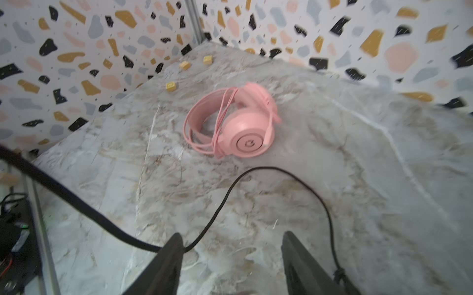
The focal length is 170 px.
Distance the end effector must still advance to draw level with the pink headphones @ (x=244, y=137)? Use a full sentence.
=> Projected onto the approach axis, the distance from the fingertips to the pink headphones @ (x=244, y=137) comes to 8.3 inches.
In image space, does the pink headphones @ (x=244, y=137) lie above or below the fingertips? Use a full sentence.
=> The pink headphones @ (x=244, y=137) appears above the fingertips in the frame.
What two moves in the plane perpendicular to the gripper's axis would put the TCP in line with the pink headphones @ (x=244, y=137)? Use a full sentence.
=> The alignment correction needed for the pink headphones @ (x=244, y=137) in the end effector's frame is 0.9 inches right and 1.4 inches down.
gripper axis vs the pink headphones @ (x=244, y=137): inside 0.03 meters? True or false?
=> False.
